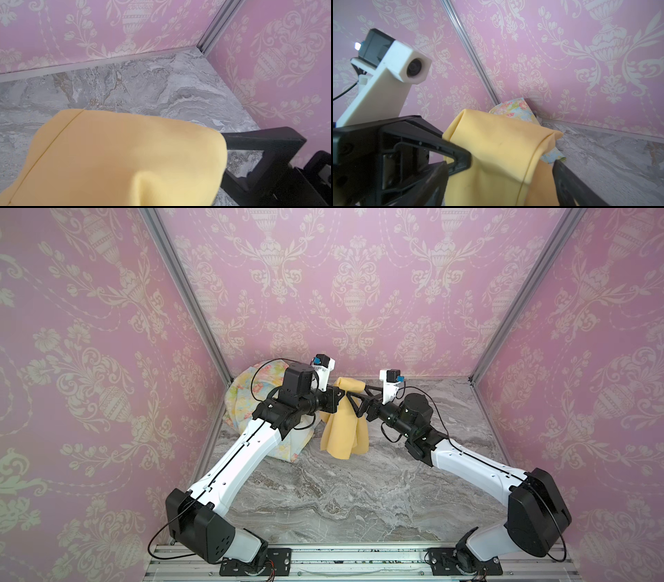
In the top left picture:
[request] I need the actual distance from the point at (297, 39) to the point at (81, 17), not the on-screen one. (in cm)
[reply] approximately 54.1 centimetres
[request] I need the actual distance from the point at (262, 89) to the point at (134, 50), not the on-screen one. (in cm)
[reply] approximately 40.2 centimetres
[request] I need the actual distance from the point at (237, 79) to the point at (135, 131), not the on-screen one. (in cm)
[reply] approximately 77.1 centimetres
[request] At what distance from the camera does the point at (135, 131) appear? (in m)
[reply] approximately 0.091 metres
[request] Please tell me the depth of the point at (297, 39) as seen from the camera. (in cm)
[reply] approximately 66.3 centimetres
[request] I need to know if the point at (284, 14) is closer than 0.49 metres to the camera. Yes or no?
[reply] no
